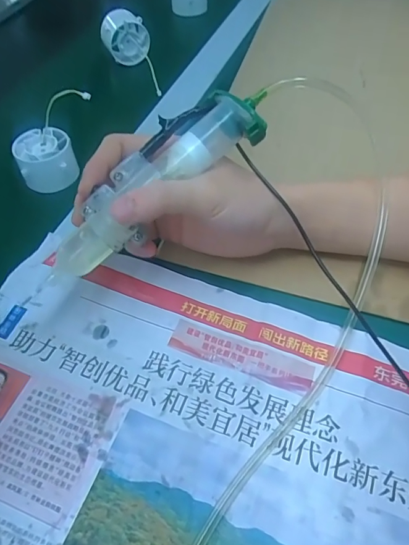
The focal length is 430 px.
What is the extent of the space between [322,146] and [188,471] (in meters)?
0.598

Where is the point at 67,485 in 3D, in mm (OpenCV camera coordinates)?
(-78, 121, 242)

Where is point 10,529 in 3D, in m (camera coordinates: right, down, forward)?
(-0.104, 0.138, 0.229)

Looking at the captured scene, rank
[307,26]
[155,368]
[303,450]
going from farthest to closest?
[307,26], [155,368], [303,450]

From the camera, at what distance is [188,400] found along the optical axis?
0.896 ft

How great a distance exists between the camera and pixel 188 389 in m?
0.277

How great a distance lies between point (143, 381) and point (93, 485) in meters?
0.066

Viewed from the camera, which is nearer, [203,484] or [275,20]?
[203,484]

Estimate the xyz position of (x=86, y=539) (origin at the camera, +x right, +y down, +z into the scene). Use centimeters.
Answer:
(-6.3, 14.2, 22.8)

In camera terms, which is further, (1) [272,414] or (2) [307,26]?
(2) [307,26]

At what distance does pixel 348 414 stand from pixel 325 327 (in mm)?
62

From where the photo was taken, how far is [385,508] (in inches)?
9.35

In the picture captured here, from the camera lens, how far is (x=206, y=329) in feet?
0.999

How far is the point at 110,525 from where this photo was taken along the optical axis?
9.12 inches

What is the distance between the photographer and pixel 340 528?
0.231 m

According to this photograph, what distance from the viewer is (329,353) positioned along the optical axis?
0.293 meters

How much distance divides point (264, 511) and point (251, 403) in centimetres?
6.1

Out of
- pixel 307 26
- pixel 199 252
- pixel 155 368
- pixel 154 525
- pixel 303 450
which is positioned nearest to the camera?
pixel 154 525

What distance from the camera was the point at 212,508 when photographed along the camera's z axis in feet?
0.777

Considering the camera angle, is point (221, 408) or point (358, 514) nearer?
point (358, 514)

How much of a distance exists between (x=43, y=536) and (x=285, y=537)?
12.9 centimetres

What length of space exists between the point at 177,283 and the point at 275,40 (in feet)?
2.021

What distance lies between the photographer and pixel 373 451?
0.838ft
